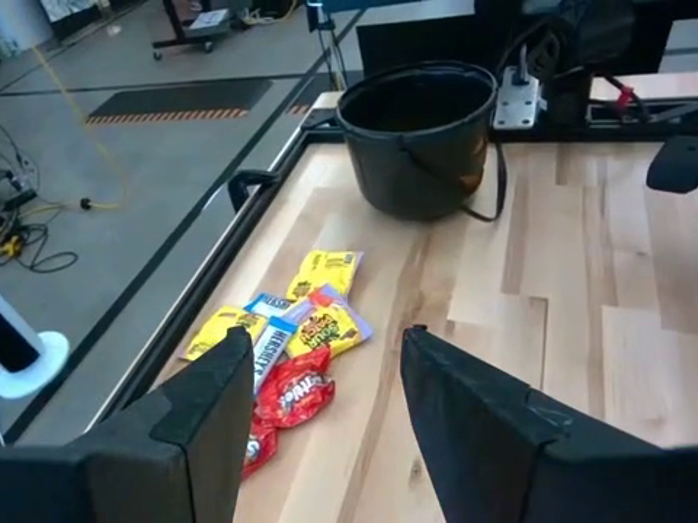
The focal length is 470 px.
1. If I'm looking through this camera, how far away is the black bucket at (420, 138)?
I'd say 46.8 centimeters.
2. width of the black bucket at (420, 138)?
Around 16.2 centimeters across.
